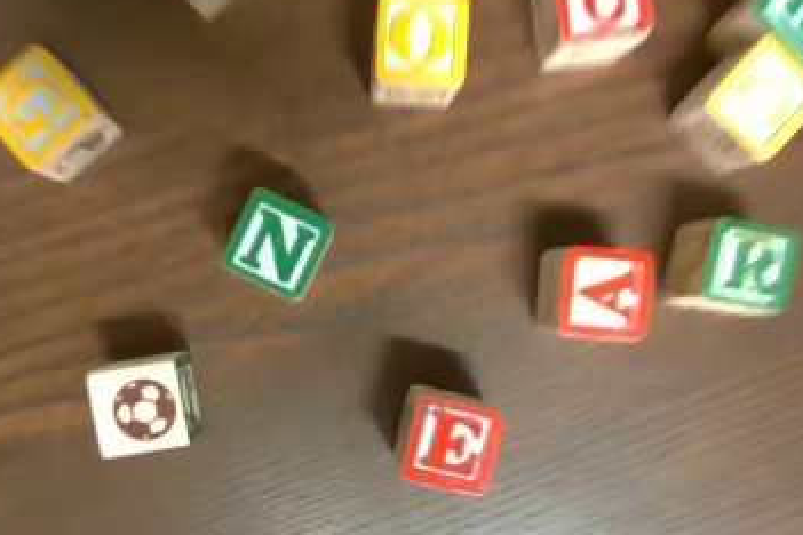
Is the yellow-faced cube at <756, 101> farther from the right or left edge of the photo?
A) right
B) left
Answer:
B
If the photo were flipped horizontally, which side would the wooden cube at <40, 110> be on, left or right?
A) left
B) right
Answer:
B
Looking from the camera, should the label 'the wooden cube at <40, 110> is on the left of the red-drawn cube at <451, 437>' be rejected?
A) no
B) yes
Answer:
A
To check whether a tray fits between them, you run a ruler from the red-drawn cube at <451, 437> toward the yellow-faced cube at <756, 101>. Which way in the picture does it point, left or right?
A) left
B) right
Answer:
B
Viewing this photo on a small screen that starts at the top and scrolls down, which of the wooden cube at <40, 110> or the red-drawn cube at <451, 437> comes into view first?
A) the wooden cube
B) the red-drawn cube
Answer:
A
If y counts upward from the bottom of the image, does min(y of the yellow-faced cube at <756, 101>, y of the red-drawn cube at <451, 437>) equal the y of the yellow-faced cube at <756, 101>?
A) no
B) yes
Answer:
A
